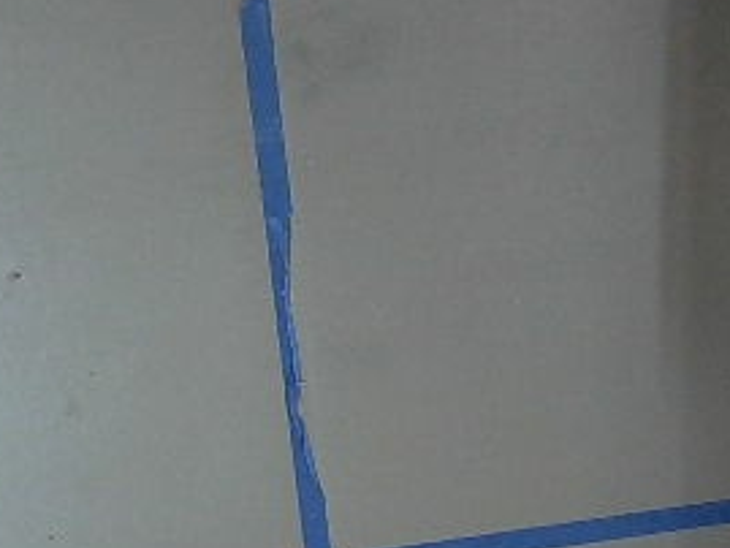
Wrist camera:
What's the 3D distance the spot at pixel column 465, row 527 to the spot at pixel column 620, row 294?
103 mm
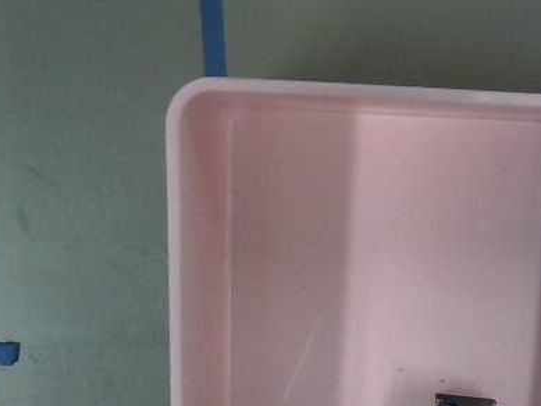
What's the 3D distance the spot at pixel column 412, row 242 to the spot at pixel column 359, row 390?
80 mm
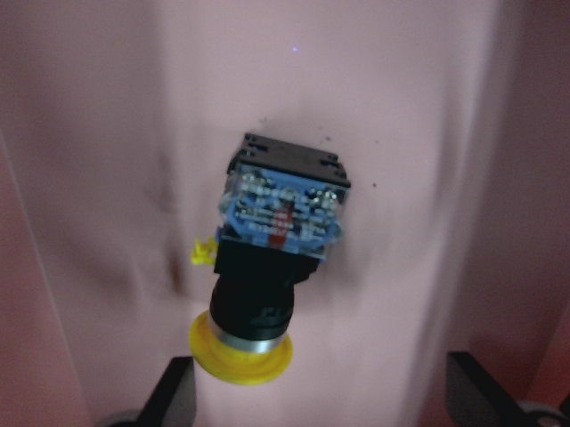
What's the 3D distance the spot at pixel column 15, row 389 to the spot at pixel column 451, row 90?
182 mm
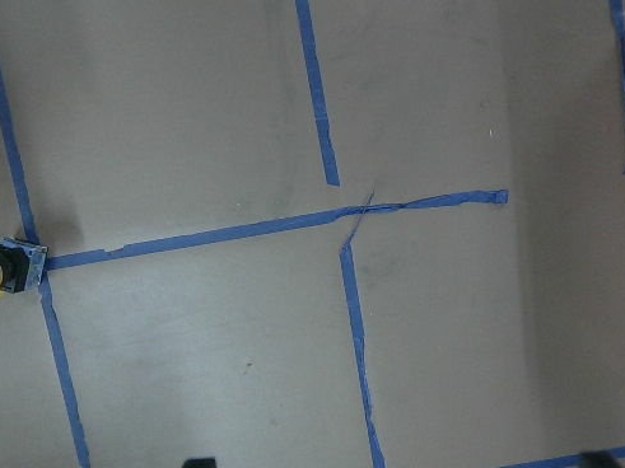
What's the 3D distance the spot at pixel column 453, row 413 to the spot at pixel column 61, row 426?
326 mm
